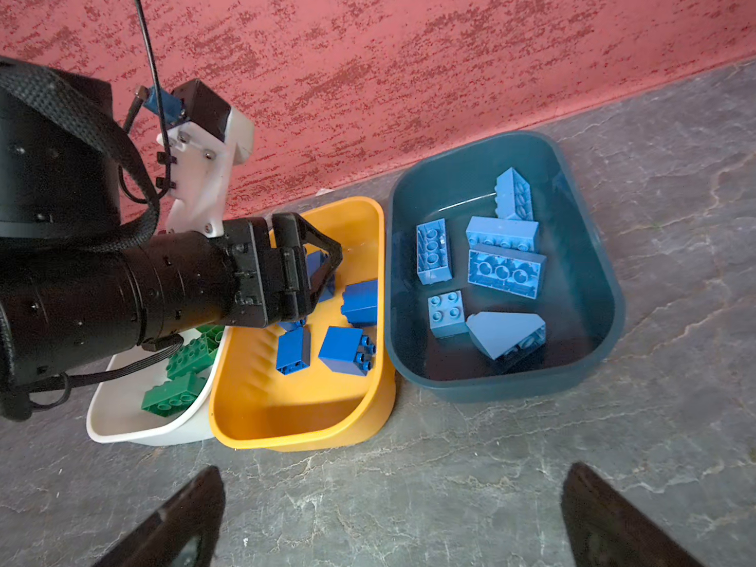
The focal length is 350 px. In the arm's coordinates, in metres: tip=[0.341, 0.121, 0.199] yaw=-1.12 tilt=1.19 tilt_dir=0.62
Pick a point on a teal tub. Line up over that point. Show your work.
Teal tub: pixel (610, 289)
Spot straight below the gripper: (493, 548)
Error right in the image ~ 0.110 m
Error up in the image ~ 0.120 m
Image right, in the arm's axes = (cos(yaw), sin(yaw)) = (cos(-1.12), sin(-1.12)) = (0.436, -0.900)
Image up, in the arm's axes = (-sin(yaw), cos(yaw)) = (0.900, 0.436)
Move = error right * image right + error up * image up = 0.110 * (0.436, -0.900) + 0.120 * (0.900, 0.436) = (0.156, -0.047) m
New position = tip + move = (0.341, 0.121) + (0.156, -0.047) = (0.497, 0.074) m
Length of the move = sqrt(0.156**2 + (-0.047)**2) = 0.163 m
Lined up before moving (within 0.02 m)? 0.163 >= 0.02, so no
